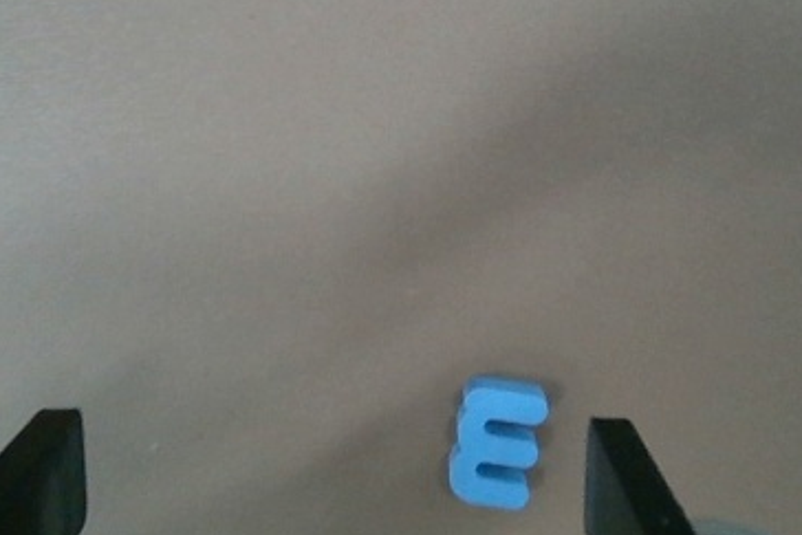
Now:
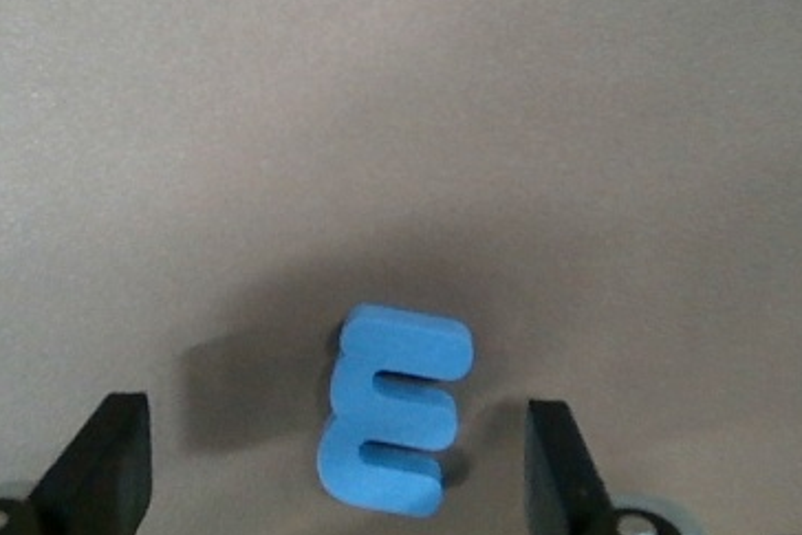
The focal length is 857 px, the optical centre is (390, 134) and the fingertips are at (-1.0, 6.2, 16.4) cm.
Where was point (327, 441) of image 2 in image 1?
[455, 463]
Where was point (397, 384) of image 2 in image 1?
[500, 428]
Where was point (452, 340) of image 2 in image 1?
[536, 400]
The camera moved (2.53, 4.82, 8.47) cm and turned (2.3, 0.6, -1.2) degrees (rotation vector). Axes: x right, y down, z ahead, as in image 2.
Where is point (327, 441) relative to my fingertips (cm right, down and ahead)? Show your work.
Same point in image 1: (455, 463)
Lens distortion: small
Corrected for the turn = (455, 463) rotated by (-2.3, -0.6, 1.2) degrees = (440, 504)
Disparity in x = 440 - 327 = 113 px
Pixels from centre = 440 - 390 = 50 px
Depth = (focal length · move right - pixels from centre · move ahead) / disparity = (857 · 2.53 - 50 · 8.47) / 113 = (2168.21 - 423.5) / 113 = 1744.71 / 113 = 15.4 cm
Right of the camera = (x - centre x) · depth / focal length = (327 - 390) · 15.4 / 857 = -1.1 cm
Down from the camera = (y - centre y) · depth / focal length = (441 - 134) · 15.4 / 857 = 5.5 cm
From the fingertips = (right, down, depth) - fingertips = (-1.1, 5.5, 15.4) - (-1.0, 6.2, 16.4) = (-0.1, -0.7, -1.0) cm
Would the fingertips close on that exact spot? yes
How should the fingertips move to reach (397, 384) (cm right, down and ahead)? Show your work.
Same point in image 1: (500, 428)
Lens distortion: small
Corrected for the turn = (500, 428) rotated by (-2.3, -0.6, 1.2) degrees = (486, 469)
Disparity in x = 486 - 397 = 89 px
Pixels from centre = 486 - 390 = 96 px
Depth = (focal length · move right - pixels from centre · move ahead) / disparity = (857 · 2.53 - 96 · 8.47) / 89 = (2168.21 - 813.12) / 89 = 1355.09 / 89 = 15.2 cm
Right of the camera = (x - centre x) · depth / focal length = (397 - 390) · 15.2 / 857 = 0.1 cm
Down from the camera = (y - centre y) · depth / focal length = (384 - 134) · 15.2 / 857 = 4.4 cm
From the fingertips = (right, down, depth) - fingertips = (0.1, 4.4, 15.2) - (-1.0, 6.2, 16.4) = (1.1, -1.8, -1.2) cm
Would the fingertips close on that exact spot? no
